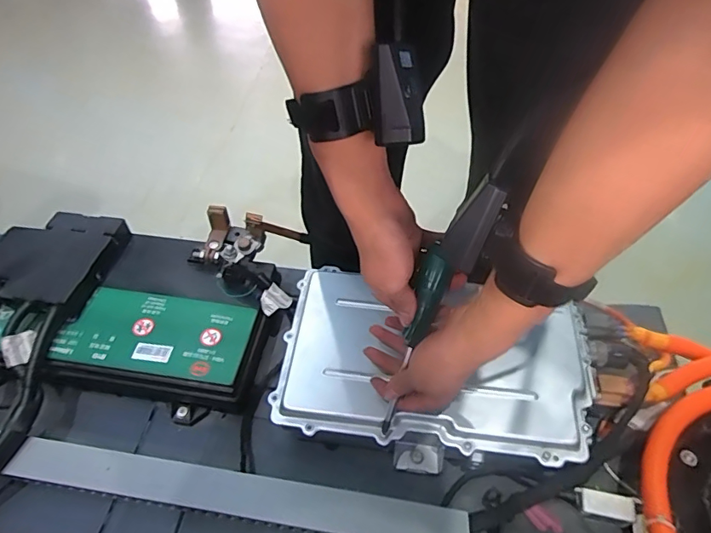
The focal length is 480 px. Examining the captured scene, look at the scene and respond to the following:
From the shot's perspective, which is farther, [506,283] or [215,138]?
[215,138]

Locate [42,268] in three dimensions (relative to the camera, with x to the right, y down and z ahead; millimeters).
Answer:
(-381, 3, 577)

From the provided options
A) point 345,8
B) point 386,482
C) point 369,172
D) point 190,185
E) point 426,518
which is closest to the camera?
point 345,8

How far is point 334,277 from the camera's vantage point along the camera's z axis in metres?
0.59

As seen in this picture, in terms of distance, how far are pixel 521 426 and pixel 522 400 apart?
0.03 meters

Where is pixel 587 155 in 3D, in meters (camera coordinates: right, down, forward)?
(0.130, -0.062, 0.267)

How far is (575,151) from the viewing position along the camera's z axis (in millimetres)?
272

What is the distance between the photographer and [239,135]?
1.32m

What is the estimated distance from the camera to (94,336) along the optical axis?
54.7cm

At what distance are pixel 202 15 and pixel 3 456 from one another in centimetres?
240.1

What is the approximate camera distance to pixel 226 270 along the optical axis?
1.921ft

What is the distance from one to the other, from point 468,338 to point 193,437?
354 millimetres

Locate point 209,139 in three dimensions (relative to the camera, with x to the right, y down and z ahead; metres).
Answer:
(-0.413, -0.361, 1.346)

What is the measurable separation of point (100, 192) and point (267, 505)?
1682 millimetres

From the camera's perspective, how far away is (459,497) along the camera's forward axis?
0.50 meters

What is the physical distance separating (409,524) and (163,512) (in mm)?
252

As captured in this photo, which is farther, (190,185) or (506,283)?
(190,185)

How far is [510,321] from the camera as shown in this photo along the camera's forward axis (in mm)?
339

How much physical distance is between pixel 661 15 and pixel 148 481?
1.781ft

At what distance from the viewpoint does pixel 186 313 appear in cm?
56.9

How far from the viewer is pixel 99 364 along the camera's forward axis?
53.1cm

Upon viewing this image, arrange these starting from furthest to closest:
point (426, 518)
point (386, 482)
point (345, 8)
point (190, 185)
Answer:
1. point (190, 185)
2. point (386, 482)
3. point (426, 518)
4. point (345, 8)

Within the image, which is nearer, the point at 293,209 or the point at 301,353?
the point at 301,353
